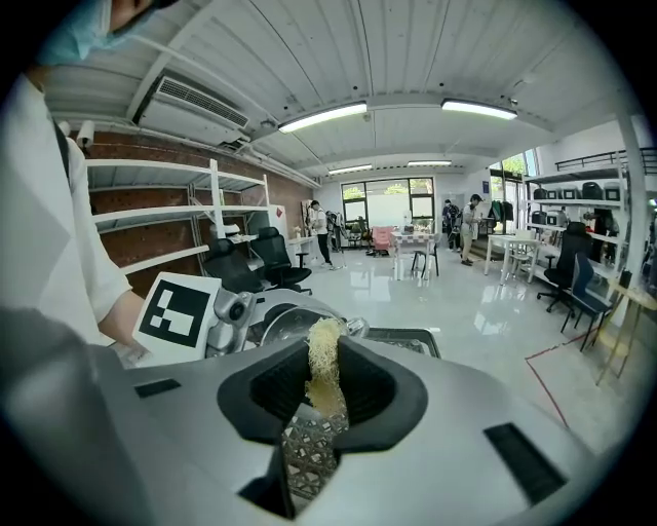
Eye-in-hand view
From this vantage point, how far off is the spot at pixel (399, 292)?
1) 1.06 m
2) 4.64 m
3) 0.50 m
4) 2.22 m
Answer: 4)
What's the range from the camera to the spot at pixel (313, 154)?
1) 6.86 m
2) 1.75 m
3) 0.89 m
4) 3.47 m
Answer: 4)
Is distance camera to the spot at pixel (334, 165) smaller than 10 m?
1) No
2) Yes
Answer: 2)
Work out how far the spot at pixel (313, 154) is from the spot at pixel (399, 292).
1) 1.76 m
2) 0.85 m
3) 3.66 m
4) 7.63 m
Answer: 3)
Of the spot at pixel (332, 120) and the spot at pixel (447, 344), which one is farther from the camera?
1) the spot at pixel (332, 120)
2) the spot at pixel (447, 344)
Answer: 1)
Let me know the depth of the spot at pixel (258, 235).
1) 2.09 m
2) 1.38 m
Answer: 1)
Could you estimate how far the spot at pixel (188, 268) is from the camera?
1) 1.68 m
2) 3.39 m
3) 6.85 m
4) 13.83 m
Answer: 1)
